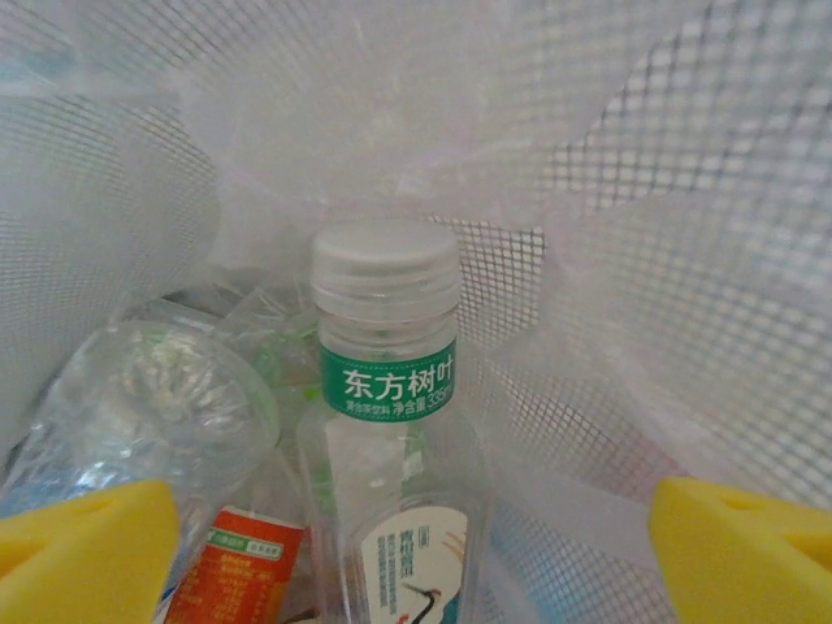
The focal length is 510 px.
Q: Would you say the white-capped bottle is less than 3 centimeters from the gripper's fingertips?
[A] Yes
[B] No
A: [B]
